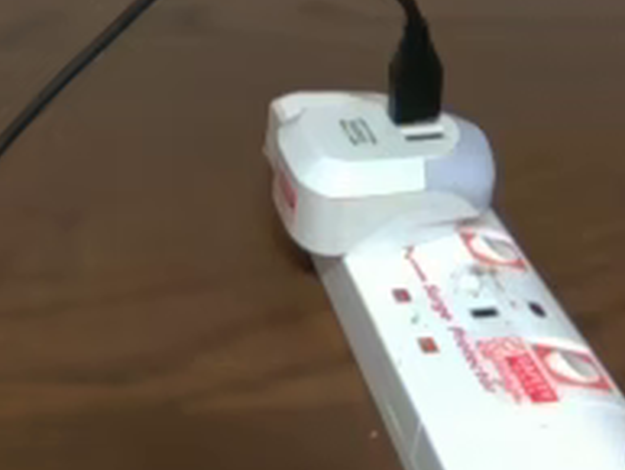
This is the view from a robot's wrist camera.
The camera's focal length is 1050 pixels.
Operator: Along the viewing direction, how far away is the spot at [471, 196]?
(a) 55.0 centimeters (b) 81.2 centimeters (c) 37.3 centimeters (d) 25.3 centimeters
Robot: c
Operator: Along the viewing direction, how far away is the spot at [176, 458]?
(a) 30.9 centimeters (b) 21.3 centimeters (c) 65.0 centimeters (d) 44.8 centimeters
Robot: a
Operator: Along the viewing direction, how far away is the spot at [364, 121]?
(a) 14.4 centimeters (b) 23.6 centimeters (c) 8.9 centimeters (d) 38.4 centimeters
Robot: d
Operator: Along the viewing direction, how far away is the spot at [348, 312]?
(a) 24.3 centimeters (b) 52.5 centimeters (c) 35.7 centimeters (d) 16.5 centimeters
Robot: c
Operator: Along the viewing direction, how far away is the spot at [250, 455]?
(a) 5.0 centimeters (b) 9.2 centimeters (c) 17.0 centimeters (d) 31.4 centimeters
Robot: d
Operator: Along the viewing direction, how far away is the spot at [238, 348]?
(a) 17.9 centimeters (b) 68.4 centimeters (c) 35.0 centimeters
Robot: c
